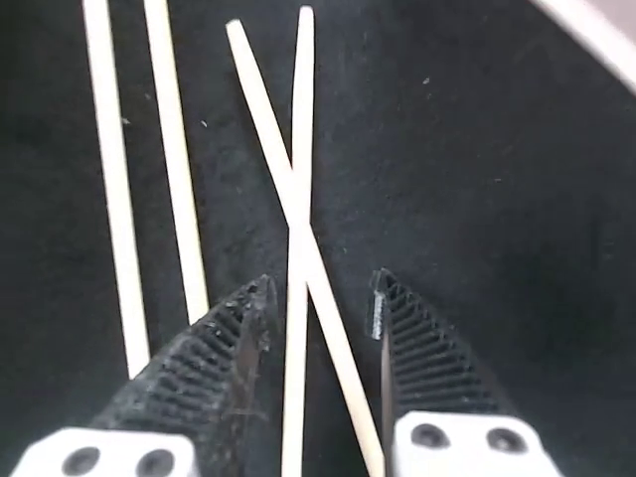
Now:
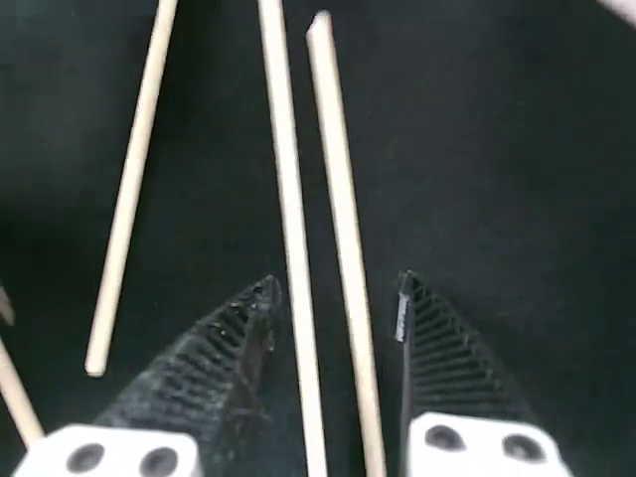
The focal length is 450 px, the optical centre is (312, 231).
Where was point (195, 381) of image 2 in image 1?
on the gripper
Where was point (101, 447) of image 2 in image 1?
on the gripper
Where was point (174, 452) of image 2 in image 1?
on the gripper
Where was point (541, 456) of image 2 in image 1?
on the gripper
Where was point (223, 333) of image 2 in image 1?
on the gripper
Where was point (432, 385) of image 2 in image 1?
on the gripper
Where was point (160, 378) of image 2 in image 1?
on the gripper
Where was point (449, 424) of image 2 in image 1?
on the gripper
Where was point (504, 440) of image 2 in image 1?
on the gripper
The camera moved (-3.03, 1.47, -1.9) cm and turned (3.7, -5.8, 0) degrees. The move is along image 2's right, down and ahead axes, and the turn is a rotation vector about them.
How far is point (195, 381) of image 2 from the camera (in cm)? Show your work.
In image 1: it moves with the camera, so can't triangulate
Depth ≈ 9.3 cm
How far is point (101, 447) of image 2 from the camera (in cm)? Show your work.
In image 1: it moves with the camera, so can't triangulate
Depth ≈ 7.6 cm
